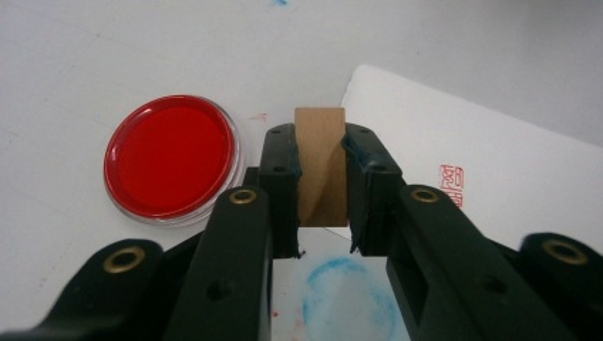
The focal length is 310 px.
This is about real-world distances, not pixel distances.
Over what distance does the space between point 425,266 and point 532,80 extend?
0.186m

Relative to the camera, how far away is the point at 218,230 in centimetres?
6.5

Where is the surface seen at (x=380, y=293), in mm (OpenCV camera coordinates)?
(40, 62, 155)

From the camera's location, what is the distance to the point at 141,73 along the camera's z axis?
0.214 metres

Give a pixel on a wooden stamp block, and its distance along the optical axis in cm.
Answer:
(320, 165), 10.3 cm

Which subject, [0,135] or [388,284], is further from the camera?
[0,135]

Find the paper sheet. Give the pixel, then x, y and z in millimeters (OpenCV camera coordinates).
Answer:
(498, 164), at (110, -4, 172)

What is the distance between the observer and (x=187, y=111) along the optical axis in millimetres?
185

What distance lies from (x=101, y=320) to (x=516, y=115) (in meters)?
0.214

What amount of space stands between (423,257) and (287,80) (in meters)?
0.162

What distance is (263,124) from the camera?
19.2 cm

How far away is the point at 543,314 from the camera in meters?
0.047

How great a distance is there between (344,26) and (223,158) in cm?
12.6

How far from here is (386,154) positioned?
3.55 inches

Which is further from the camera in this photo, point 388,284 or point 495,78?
point 495,78

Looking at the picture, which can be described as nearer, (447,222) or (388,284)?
(447,222)

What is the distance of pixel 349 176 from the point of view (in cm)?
10.0

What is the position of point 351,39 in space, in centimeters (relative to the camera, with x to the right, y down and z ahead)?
(3.4, -9.0, 20.9)

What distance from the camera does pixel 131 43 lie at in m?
0.224
